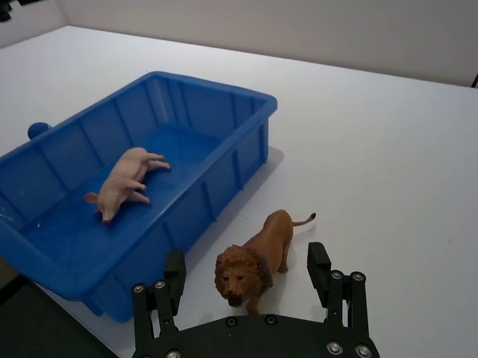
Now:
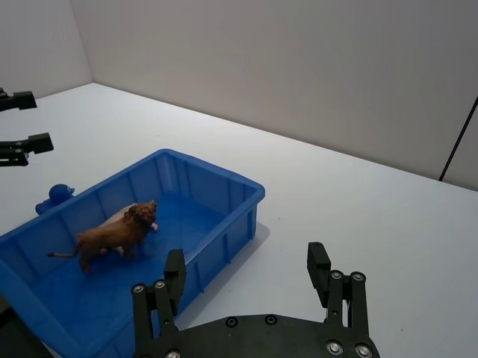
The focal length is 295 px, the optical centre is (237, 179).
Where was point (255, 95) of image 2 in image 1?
[253, 12]
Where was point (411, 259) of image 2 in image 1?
[448, 170]
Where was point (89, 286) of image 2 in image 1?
[85, 225]
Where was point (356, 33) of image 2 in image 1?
out of view
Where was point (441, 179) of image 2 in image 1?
[473, 86]
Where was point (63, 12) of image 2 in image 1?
out of view
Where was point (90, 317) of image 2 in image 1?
[90, 257]
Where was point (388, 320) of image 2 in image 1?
[430, 233]
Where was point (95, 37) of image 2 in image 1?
out of view
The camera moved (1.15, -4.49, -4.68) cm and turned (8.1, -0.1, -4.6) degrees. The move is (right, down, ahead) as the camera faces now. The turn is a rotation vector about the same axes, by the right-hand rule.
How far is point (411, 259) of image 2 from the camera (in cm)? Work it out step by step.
In image 1: (448, 170)
Lens distortion: small
Without the rotation = (448, 170) rotated by (-8.1, 0.1, 4.6) degrees = (449, 229)
Shift in x = 449 - 411 = 38 px
Pixels from centre = 449 - 237 = 212 px
Depth = (focal length * move right - pixels from centre * move ahead) / shift = (295 * 1.15 - 212 * (-4.68)) / 38 = (339.25 - (-992.16)) / 38 = 1331.41 / 38 = 35.0 cm
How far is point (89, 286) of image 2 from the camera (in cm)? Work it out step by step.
In image 1: (85, 225)
Lens distortion: small
Without the rotation = (85, 225) rotated by (-8.1, 0.1, 4.6) degrees = (76, 256)
Shift in y = 256 - 286 = -30 px
Pixels from centre = 256 - 179 = 77 px
Depth = (focal length * move down - pixels from centre * move ahead) / shift = (295 * (-4.49) - 77 * (-4.68)) / (-30) = (-1324.55 - (-360.36)) / (-30) = -964.19 / (-30) = 32.1 cm
